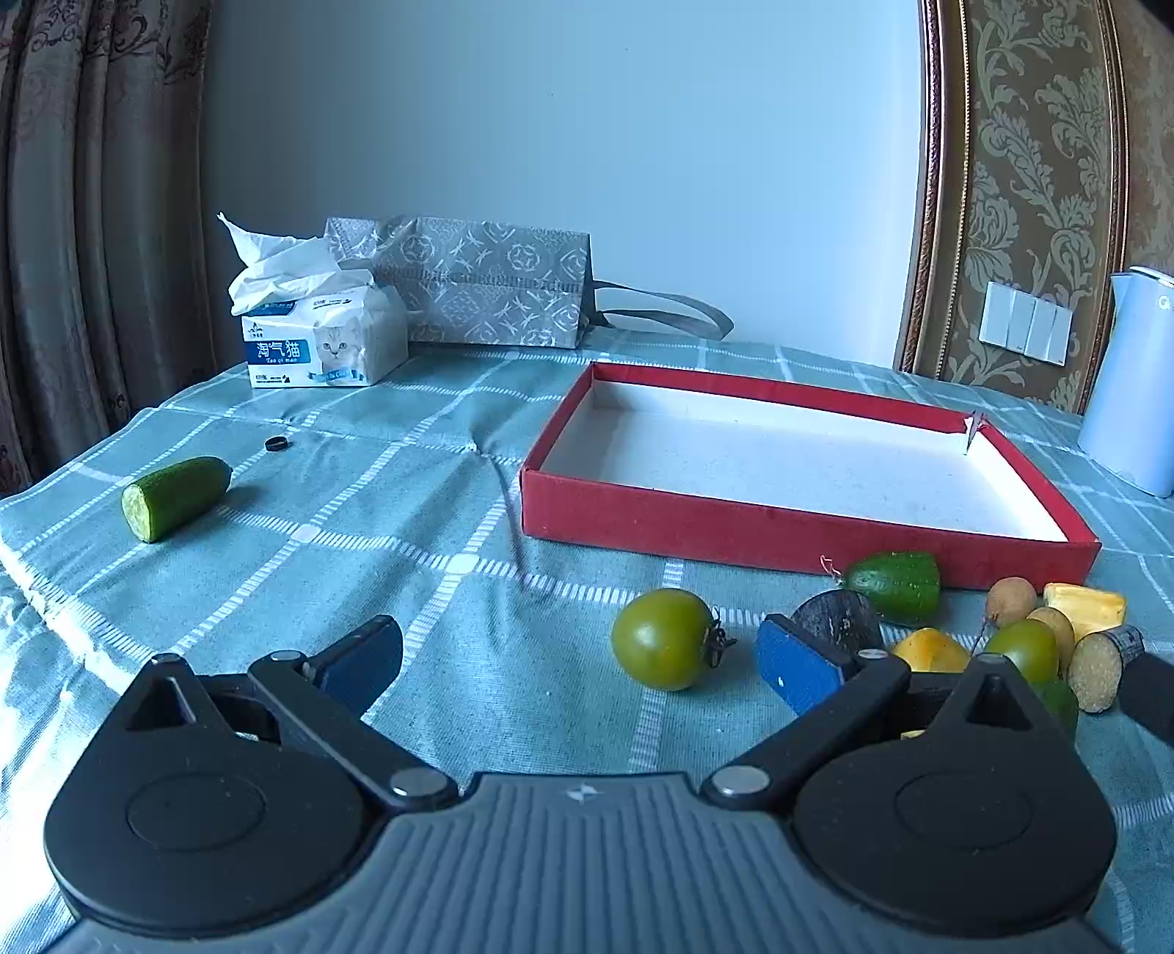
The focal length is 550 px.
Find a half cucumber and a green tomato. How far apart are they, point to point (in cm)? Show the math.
Half cucumber: at (177, 494), depth ≈ 23.6 cm
Green tomato: at (662, 639), depth ≈ 16.8 cm
Gap in the image plane ≈ 24.6 cm
Depth gap = 23.6 − 16.8 = 6.8 cm
Straight-line distance = √(gap in the image plane² + depth gap²) = √(24.6² + 6.8²) = 25.5 cm
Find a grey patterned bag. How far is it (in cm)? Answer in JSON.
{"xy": [489, 289], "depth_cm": 51.7}
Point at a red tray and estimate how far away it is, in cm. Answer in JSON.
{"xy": [734, 529], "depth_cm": 23.0}
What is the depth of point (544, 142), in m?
0.693
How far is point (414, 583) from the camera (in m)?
0.224
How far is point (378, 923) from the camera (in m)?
0.036
